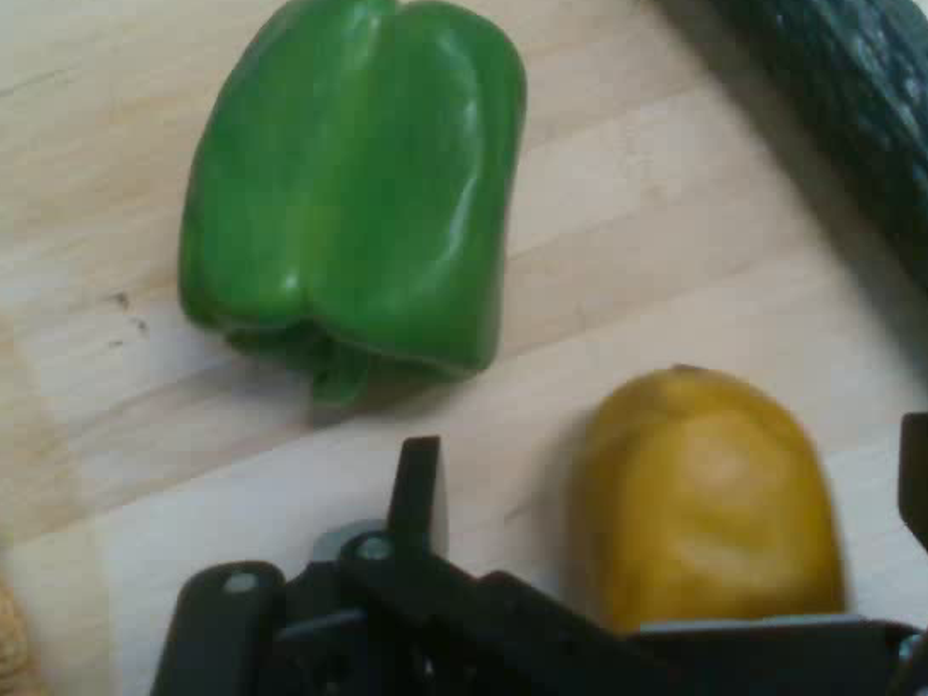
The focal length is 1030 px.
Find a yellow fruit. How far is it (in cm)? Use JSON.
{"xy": [709, 499], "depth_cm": 18.5}
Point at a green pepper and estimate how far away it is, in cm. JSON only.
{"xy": [356, 184], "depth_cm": 19.6}
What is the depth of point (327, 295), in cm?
19.0
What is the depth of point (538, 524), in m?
0.24
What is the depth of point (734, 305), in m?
0.25
